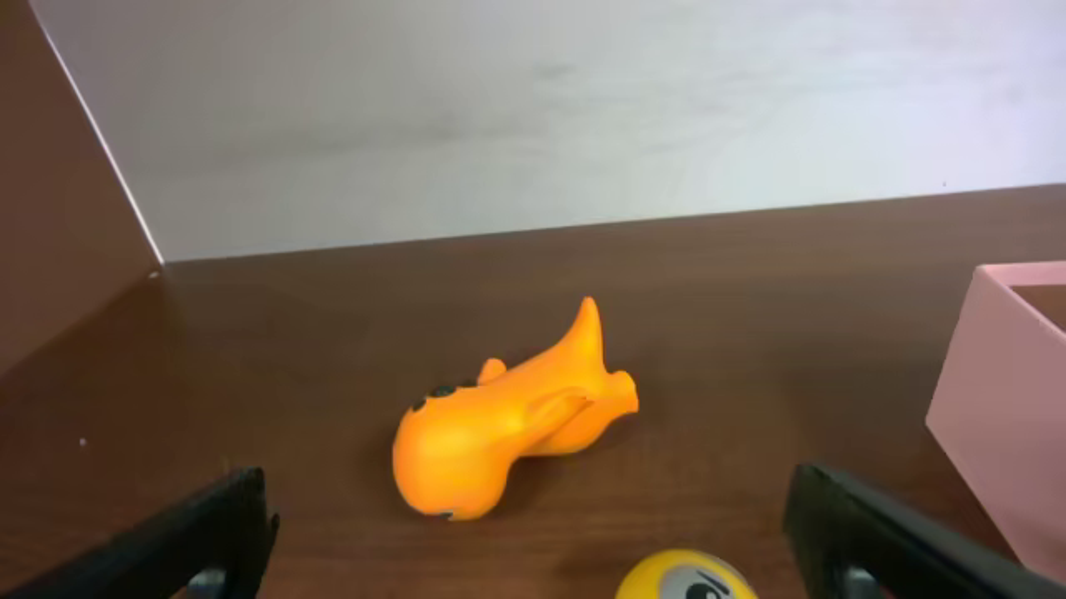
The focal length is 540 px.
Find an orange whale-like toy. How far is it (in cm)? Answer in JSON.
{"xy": [538, 408], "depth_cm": 28.2}
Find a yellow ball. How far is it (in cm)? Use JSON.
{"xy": [678, 573], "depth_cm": 19.5}
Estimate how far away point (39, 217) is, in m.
0.553
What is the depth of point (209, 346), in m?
0.498
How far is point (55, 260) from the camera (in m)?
0.566
